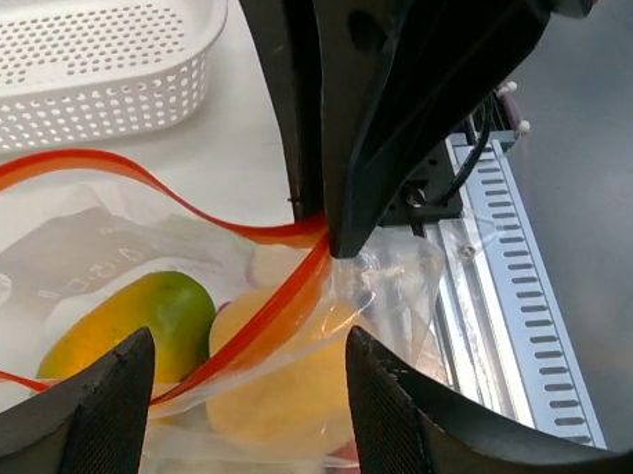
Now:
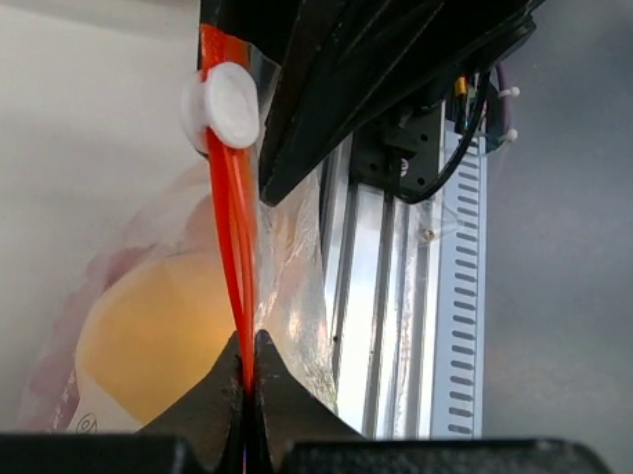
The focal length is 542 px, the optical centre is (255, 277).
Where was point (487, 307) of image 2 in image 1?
[560, 303]
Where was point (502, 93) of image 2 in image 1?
[500, 92]
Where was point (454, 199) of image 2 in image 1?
[485, 208]
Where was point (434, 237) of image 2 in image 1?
[476, 251]
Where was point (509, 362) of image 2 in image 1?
[607, 352]
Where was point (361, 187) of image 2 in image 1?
[385, 229]
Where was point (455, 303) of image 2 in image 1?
[522, 309]
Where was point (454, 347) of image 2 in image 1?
[537, 354]
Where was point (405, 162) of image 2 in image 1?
[421, 191]
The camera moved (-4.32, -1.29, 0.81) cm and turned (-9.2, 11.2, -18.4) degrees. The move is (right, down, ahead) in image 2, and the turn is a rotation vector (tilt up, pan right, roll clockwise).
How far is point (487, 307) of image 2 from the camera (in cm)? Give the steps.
Match in image 1: (560, 303)
Lens distortion: small
Corrected for the turn = (560, 303) rotated by (9.2, -11.2, 18.4) degrees = (425, 289)
Shift in x = 425 - 487 = -62 px
Pixels from centre = 425 - 255 = 170 px
Depth = (focal length × move right - pixels from centre × move ahead) / shift = (542 × (-4.32) - 170 × 0.81) / (-62) = (-2341.44 - 137.7) / (-62) = -2479.14 / (-62) = 40.0 cm
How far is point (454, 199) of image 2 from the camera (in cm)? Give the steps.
Match in image 1: (485, 208)
Lens distortion: small
Corrected for the turn = (485, 208) rotated by (9.2, -11.2, 18.4) degrees = (396, 183)
Shift in x = 396 - 454 = -58 px
Pixels from centre = 396 - 255 = 141 px
Depth = (focal length × move right - pixels from centre × move ahead) / shift = (542 × (-4.32) - 141 × 0.81) / (-58) = (-2341.44 - 114.21) / (-58) = -2455.65 / (-58) = 42.3 cm
